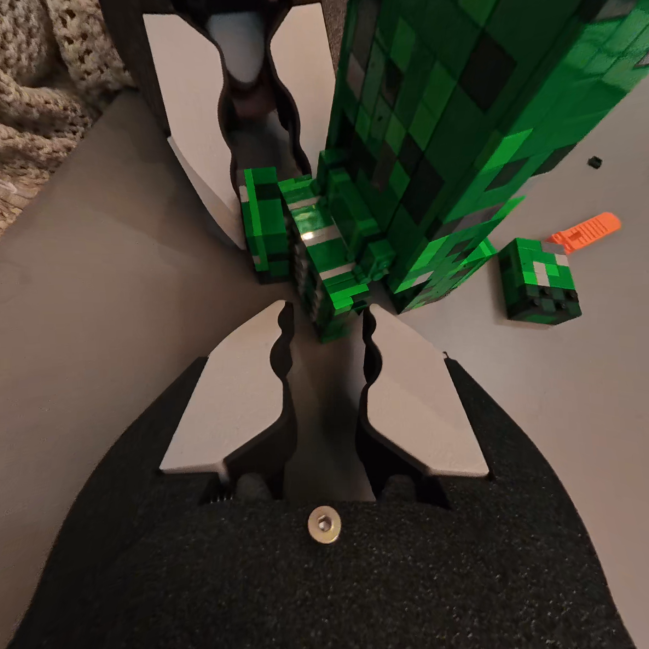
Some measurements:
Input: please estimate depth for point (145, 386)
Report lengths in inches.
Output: 5.4 in.
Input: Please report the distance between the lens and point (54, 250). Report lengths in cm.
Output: 15.6 cm from the camera.
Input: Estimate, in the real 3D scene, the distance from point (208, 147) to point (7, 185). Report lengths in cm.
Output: Looks like 12.7 cm.
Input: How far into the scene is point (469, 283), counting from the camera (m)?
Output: Looks like 0.178 m.
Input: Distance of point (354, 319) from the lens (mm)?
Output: It's about 151 mm away.
